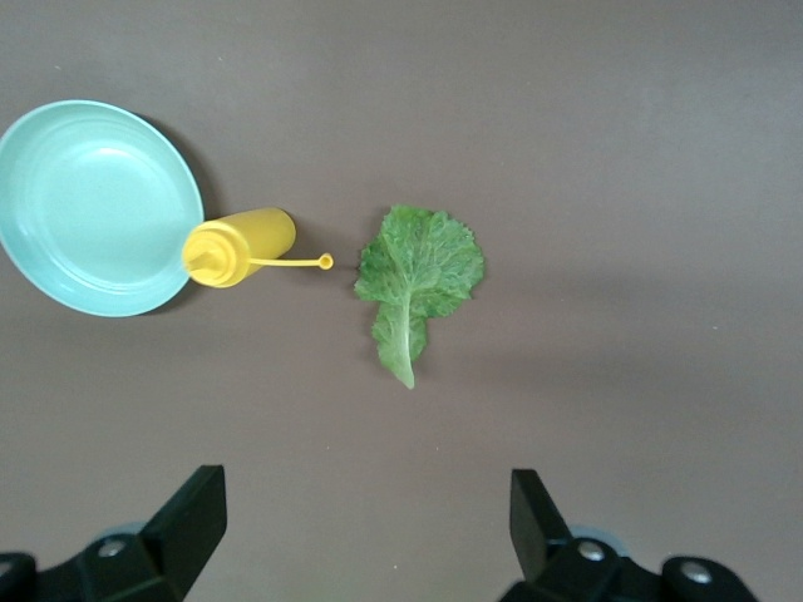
How far is the yellow squeeze bottle from the fingertips along the camera's axes (x forward, y right, z down)? Express x, y, z in m as the signed offset from the fingertips to it. [0.165, -0.109, -0.098]
Vector, fingertips to the leaf, camera axes x forward, y right, z down, m. [0.301, 0.027, -0.095]
